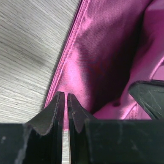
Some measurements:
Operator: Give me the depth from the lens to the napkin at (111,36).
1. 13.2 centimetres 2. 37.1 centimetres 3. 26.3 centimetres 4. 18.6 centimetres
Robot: 4.
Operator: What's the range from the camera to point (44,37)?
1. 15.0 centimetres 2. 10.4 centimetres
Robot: 1.
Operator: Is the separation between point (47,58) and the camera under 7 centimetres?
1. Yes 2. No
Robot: 2.
